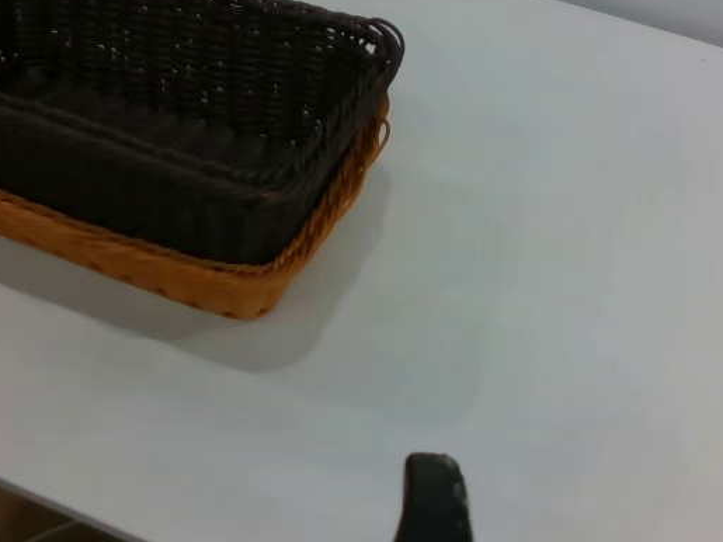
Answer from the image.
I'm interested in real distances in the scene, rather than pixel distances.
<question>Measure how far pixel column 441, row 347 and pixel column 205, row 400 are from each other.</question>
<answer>15.0 centimeters</answer>
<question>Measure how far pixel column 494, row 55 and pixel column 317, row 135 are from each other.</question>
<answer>31.3 centimeters</answer>
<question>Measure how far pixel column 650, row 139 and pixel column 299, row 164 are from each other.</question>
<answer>34.9 centimeters</answer>
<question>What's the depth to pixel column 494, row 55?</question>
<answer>70.9 centimeters</answer>
